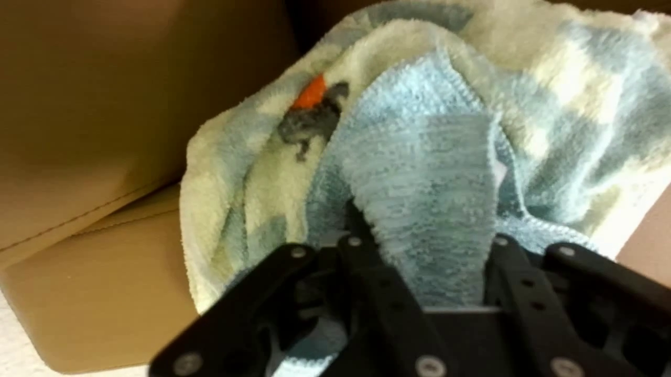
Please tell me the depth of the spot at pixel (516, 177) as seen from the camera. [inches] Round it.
6

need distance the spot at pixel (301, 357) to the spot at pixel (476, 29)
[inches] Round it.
6

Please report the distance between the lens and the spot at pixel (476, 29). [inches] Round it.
6

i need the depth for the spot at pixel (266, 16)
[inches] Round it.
13

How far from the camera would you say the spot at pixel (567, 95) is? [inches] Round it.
6

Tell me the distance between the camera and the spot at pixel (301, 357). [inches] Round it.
5

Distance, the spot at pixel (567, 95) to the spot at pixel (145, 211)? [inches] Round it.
8

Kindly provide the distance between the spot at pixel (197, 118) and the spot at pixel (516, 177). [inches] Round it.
7

